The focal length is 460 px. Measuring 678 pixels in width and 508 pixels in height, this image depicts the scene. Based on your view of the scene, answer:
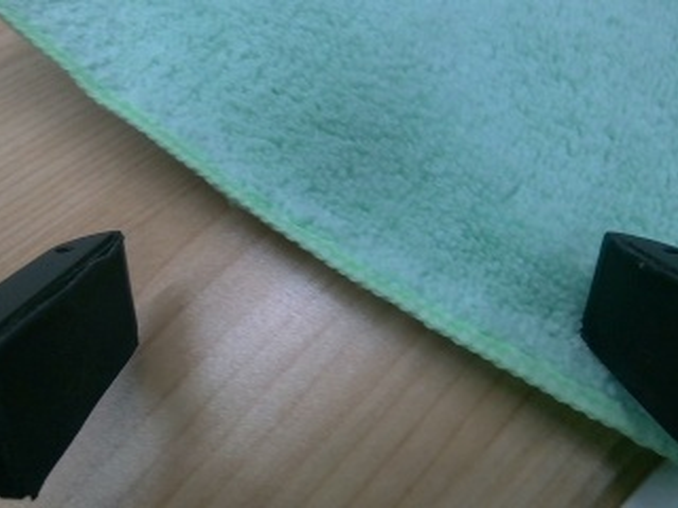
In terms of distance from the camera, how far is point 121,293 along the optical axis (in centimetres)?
7.9

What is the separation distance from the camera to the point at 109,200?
113mm

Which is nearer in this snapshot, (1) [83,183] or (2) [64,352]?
(2) [64,352]

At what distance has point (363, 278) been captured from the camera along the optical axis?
3.68 inches

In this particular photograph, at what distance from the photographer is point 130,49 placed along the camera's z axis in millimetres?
110

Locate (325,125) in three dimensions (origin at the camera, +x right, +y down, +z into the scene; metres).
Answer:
(-0.003, -0.028, 0.102)

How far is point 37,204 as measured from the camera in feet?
0.371

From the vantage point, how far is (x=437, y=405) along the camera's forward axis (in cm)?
9.5

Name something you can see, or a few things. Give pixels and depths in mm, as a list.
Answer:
- cloth (473, 136): 103 mm

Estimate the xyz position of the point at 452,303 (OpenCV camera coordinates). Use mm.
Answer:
(22, 10, 90)

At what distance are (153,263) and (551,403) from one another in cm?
9.1

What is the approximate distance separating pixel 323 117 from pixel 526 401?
73 millimetres

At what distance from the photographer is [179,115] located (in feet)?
0.341

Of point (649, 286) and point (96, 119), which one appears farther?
point (96, 119)

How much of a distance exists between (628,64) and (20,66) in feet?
0.538

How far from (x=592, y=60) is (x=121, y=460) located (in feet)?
0.463

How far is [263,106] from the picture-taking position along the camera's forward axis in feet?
0.341

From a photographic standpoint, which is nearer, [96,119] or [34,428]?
[34,428]
